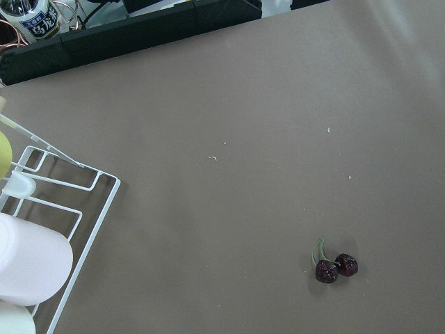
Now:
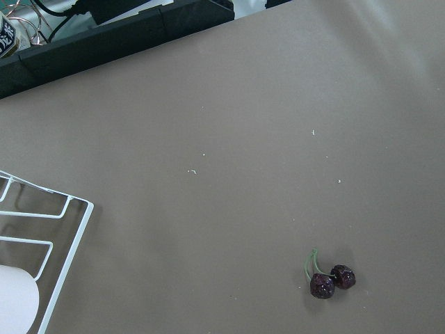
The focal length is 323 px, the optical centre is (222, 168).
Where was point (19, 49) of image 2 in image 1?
[59, 31]
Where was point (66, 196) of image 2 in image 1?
[96, 171]
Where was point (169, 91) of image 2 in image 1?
[196, 81]
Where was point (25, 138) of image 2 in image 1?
[60, 115]
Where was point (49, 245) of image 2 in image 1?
[78, 214]
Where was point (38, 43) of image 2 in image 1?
[77, 27]
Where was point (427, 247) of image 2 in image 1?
[427, 244]
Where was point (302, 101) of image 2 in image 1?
[320, 100]
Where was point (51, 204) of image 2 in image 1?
[81, 177]
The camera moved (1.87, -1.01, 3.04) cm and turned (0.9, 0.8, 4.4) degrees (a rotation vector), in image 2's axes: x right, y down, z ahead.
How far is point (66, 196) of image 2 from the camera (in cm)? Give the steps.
Same point in image 1: (96, 171)
Lens distortion: small
With the camera's turn undone = (96, 171) rotated by (-0.9, -0.8, -4.4) degrees = (92, 186)
Disparity in x = 92 - 66 = 26 px
Pixels from centre = 92 - 222 = -130 px
Depth = (focal length × move right - pixels from centre × move ahead) / disparity = (323 × 1.87 - (-130) × 3.04) / 26 = (604.01 - (-395.2)) / 26 = 999.21 / 26 = 38.4 cm
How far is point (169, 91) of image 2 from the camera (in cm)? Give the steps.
Same point in image 1: (196, 81)
Lens distortion: small
With the camera's turn undone = (196, 81) rotated by (-0.9, -0.8, -4.4) degrees = (185, 89)
Disparity in x = 185 - 169 = 16 px
Pixels from centre = 185 - 222 = -37 px
Depth = (focal length × move right - pixels from centre × move ahead) / disparity = (323 × 1.87 - (-37) × 3.04) / 16 = (604.01 - (-112.48)) / 16 = 716.49 / 16 = 44.8 cm
